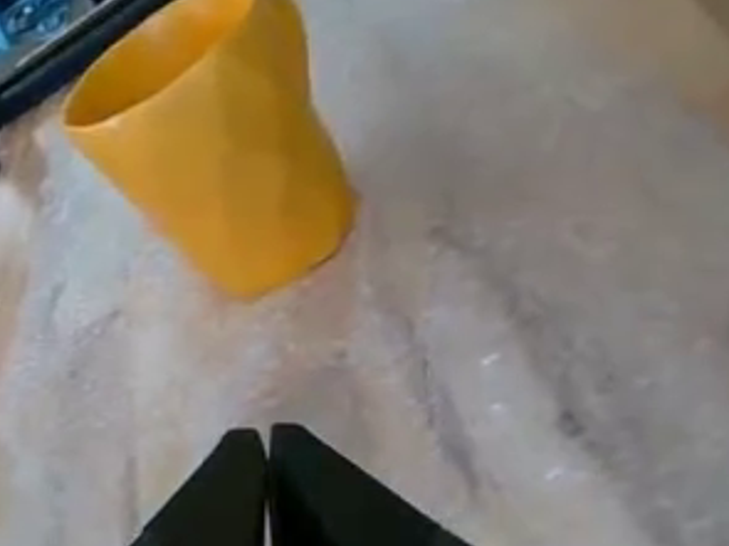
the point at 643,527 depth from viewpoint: 20 centimeters
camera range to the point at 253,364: 30 centimeters
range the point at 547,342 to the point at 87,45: 56 centimeters
